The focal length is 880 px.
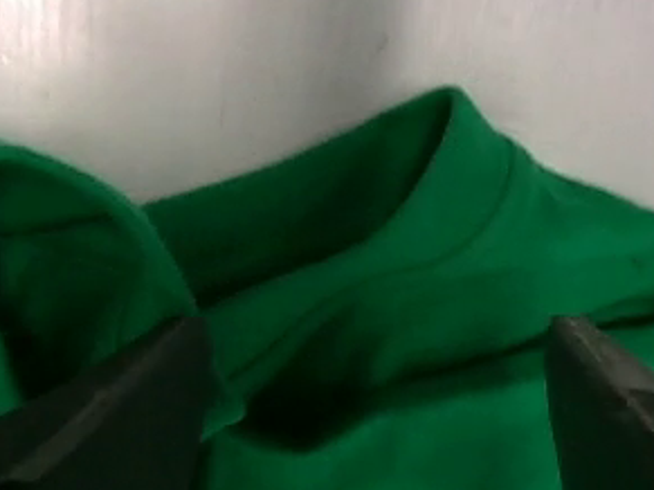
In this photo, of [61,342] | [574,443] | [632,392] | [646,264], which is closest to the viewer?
[632,392]

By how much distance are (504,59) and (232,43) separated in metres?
0.058

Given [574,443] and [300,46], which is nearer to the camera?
[574,443]

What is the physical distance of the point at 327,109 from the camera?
18.3 cm

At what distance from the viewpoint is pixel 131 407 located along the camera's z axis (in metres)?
0.114

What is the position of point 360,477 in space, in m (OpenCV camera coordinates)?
(0.008, 0.052, 0.198)

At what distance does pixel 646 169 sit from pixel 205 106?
4.00 inches

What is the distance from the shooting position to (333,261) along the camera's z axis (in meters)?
0.183

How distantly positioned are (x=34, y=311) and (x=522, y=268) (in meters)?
0.102

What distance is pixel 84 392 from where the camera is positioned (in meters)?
0.111

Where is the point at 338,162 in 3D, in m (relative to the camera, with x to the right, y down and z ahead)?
(0.002, -0.018, 0.184)

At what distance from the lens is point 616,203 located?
199 millimetres

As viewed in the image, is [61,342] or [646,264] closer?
[61,342]

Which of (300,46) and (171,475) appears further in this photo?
(300,46)

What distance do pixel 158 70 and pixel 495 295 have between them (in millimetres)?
86

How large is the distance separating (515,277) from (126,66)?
0.305ft

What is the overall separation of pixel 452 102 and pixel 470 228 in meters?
0.027

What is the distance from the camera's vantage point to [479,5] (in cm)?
18.2

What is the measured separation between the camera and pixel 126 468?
11.2 centimetres

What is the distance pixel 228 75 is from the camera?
0.178 metres

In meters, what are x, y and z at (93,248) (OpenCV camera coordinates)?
(-0.046, 0.000, 0.176)

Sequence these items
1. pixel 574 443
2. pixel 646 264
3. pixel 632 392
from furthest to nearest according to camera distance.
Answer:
pixel 646 264
pixel 574 443
pixel 632 392

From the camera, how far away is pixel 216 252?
0.183m
